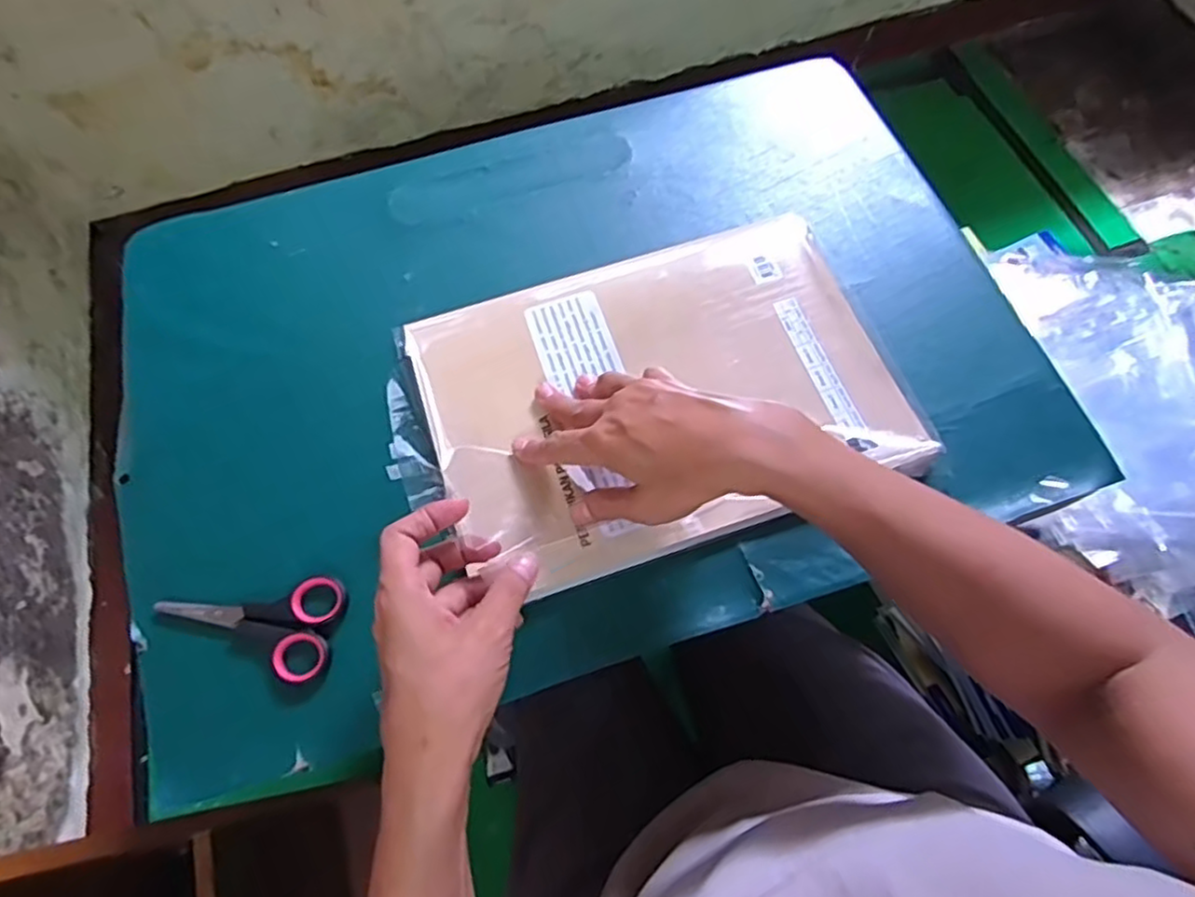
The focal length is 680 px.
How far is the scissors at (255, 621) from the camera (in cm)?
40.6
